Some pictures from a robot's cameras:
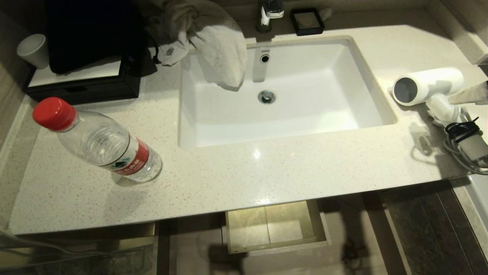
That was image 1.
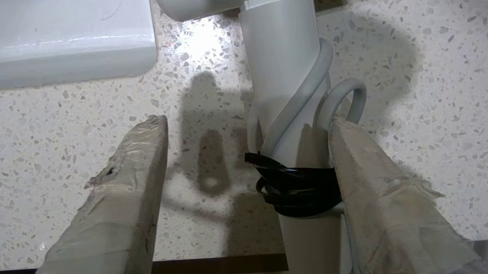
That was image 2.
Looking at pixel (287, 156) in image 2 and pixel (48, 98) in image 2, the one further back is pixel (48, 98) in image 2.
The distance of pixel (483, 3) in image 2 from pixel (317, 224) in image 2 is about 15.7 cm.
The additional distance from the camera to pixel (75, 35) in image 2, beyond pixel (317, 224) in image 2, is 3.5 cm.
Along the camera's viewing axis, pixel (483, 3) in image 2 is 20.8 cm out.
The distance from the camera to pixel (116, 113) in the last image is 22.0 cm.
